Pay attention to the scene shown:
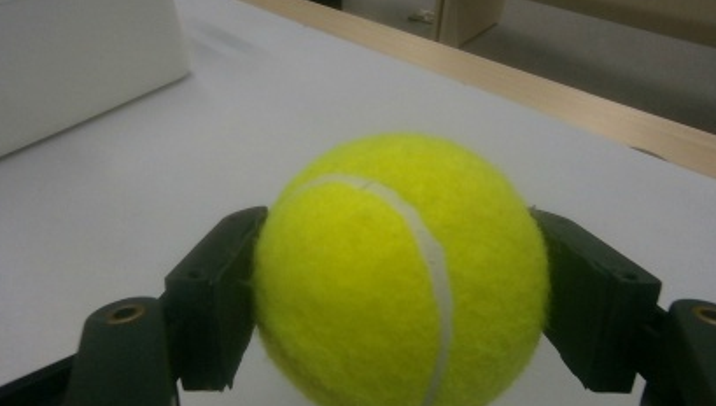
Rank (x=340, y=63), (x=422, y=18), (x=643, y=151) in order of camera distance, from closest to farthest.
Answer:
(x=643, y=151) < (x=340, y=63) < (x=422, y=18)

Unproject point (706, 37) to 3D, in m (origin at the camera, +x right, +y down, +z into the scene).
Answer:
(1.194, -0.568, 1.302)

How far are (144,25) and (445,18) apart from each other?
61.54 inches

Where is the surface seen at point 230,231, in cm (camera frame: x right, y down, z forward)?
(-2.8, 0.6, 8.4)

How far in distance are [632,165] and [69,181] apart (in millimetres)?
389

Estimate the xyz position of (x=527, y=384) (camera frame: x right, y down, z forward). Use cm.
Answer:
(7.7, 8.2, 17.0)

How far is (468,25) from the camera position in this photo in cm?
178.2

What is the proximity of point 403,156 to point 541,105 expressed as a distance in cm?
32.9

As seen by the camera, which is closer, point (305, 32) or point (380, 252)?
point (380, 252)

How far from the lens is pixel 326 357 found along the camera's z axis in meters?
0.069

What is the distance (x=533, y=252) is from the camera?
0.256 feet

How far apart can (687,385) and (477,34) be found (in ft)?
6.919

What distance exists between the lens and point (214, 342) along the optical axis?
6.6 centimetres

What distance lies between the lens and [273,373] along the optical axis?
17.3 centimetres

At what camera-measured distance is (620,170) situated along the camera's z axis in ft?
0.866

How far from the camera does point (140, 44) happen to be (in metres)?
0.298

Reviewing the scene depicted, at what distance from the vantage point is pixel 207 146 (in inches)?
10.98

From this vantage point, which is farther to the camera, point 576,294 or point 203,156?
point 203,156

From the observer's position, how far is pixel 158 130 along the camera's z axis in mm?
291

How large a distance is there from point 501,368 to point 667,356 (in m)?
0.026

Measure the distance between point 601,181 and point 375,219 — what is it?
249 millimetres

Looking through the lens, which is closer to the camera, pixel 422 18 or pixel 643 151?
pixel 643 151

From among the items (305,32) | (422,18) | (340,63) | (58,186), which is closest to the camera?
(58,186)
